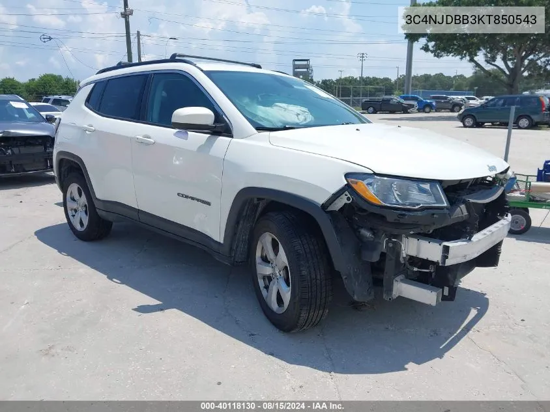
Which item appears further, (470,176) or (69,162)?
(69,162)

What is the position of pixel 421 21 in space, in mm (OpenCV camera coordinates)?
(10315, -12989, 33681)

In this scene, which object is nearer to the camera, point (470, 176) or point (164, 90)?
point (470, 176)

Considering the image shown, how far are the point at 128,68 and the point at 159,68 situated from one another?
0.72 meters

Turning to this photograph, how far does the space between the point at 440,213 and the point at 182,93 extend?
2508mm

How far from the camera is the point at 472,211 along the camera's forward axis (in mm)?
3116

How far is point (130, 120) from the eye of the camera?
4728 millimetres

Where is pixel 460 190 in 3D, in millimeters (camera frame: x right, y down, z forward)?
(1278, -108, 3308)

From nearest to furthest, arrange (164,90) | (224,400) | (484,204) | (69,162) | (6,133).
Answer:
1. (224,400)
2. (484,204)
3. (164,90)
4. (69,162)
5. (6,133)

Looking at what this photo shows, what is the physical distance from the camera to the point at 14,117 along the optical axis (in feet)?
33.2

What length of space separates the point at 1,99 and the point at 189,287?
8.47 meters

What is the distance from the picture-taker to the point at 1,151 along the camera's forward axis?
906cm

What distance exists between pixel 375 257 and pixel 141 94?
9.65 ft

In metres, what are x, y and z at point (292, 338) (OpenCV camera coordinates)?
(0.13, 0.95, 3.44)

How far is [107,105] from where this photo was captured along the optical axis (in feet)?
16.9

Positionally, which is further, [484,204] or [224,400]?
[484,204]

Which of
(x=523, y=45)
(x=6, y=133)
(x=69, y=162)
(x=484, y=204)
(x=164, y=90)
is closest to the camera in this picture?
(x=484, y=204)

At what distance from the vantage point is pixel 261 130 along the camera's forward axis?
3633mm

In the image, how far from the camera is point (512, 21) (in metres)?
30.8

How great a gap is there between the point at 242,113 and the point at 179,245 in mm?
2309

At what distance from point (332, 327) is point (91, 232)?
3.24 m

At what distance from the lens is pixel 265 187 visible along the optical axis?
335 centimetres

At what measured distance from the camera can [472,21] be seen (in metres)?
31.6
